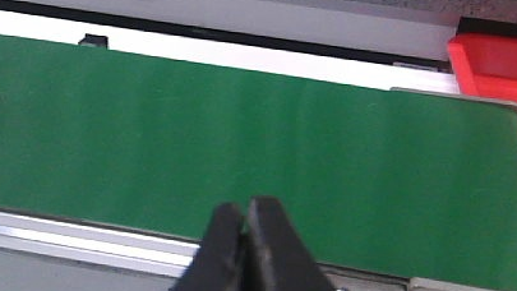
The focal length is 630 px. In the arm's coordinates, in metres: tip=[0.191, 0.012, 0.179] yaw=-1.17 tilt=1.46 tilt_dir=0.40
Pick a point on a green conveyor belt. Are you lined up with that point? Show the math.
Green conveyor belt: at (396, 183)
Where the gripper would land if lowered straight down: below the picture
Gap right in the picture ≈ 0.074 m
Gap up in the picture ≈ 0.155 m
Picture right, in the arm's axes = (cos(yaw), sin(yaw)) = (cos(-1.17), sin(-1.17)) = (0.390, -0.921)
Picture up, in the arm's axes = (-sin(yaw), cos(yaw)) = (0.921, 0.390)
Move = gap right · picture right + gap up · picture up = 0.074 · (0.390, -0.921) + 0.155 · (0.921, 0.390) = (0.172, -0.008) m
Goal = tip + move = (0.191, 0.012) + (0.172, -0.008) = (0.363, 0.004) m
Distance to move = √(0.172² + (-0.008)²) = 0.172 m
Lined up (within 0.02 m)? 0.172 ≥ 0.02, so no
